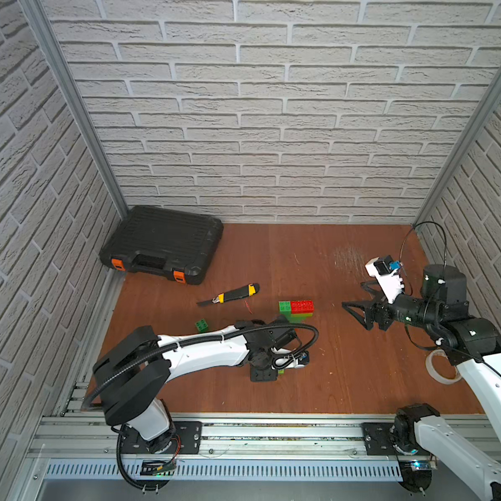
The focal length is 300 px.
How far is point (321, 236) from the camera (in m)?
1.202
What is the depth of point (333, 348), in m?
0.908
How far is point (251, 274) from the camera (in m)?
1.088
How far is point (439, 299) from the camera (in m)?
0.537
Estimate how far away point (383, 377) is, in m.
0.857
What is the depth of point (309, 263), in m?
1.105
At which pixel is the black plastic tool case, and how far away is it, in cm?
(184, 247), 105.7 cm
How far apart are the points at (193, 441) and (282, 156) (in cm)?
89.1
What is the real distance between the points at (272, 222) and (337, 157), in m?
0.365
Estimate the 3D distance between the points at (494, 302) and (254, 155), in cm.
85.8
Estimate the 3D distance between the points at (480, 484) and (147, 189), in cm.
119.1
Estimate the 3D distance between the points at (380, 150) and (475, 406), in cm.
80.7
